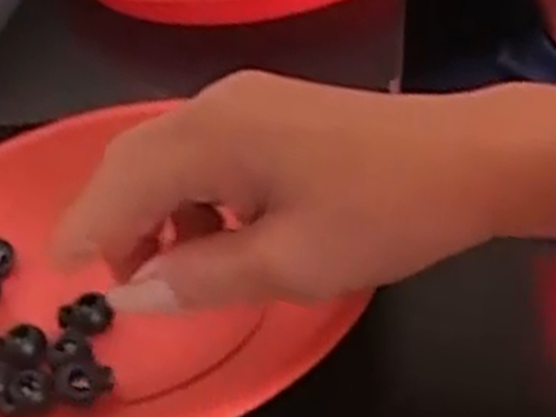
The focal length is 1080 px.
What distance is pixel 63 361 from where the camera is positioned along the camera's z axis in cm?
38.1

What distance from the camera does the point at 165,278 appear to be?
0.324 meters

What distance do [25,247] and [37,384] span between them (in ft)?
0.289

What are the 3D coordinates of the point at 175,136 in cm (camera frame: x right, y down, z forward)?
(-2.8, -2.0, 30.1)

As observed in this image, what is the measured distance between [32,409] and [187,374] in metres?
0.053

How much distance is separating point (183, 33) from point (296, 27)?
0.209 feet

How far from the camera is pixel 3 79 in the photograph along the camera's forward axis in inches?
24.46

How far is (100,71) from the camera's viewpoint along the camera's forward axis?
0.627 metres

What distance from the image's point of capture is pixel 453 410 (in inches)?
14.94

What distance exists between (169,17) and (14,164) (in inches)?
6.95

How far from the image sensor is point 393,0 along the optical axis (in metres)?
0.612

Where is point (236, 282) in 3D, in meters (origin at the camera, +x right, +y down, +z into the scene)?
(-0.012, 0.021, 0.311)

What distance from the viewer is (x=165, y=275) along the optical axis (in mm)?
324

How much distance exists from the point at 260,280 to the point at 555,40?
586 mm

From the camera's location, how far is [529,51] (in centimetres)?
82.6

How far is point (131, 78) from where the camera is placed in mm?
626

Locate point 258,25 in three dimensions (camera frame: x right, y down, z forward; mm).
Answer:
(-11, -102, 608)
